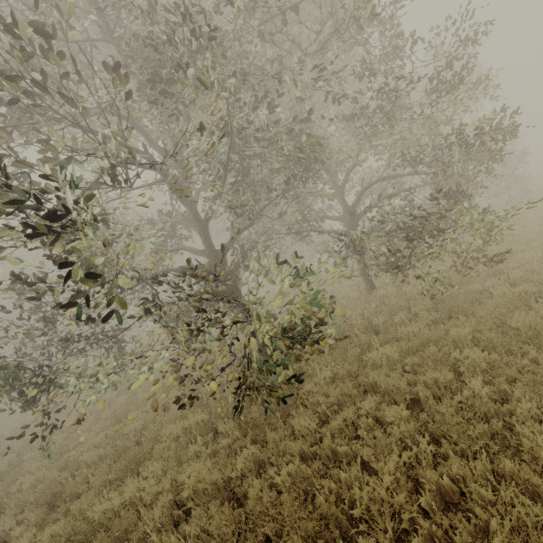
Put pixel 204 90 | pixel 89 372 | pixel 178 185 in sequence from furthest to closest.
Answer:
pixel 178 185, pixel 89 372, pixel 204 90

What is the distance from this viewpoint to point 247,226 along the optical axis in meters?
9.85

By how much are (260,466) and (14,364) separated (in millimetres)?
6180

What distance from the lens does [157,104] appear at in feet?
18.4

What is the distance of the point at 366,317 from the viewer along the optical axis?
374 inches

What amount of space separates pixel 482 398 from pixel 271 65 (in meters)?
8.28

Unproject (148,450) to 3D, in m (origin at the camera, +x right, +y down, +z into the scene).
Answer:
(-3.26, 4.75, 7.18)

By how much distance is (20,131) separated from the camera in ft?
18.8

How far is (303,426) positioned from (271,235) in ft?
32.7

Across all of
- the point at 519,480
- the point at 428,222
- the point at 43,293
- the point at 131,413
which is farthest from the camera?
the point at 131,413

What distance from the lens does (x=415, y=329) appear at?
715cm

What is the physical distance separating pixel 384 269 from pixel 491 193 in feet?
55.2

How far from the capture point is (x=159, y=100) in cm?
554

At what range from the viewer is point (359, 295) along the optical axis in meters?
13.0

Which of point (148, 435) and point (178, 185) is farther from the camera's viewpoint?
point (178, 185)

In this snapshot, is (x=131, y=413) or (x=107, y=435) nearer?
(x=107, y=435)

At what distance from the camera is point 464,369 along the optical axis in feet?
16.5

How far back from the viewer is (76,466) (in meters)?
8.24

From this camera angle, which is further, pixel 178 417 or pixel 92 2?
pixel 178 417

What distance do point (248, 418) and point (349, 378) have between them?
2510 mm

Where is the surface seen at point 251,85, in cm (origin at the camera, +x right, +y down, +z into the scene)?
(-41, -378, 552)

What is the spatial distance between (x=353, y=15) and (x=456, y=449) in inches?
328

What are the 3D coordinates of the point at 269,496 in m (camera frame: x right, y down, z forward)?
(-0.03, 3.48, 4.19)
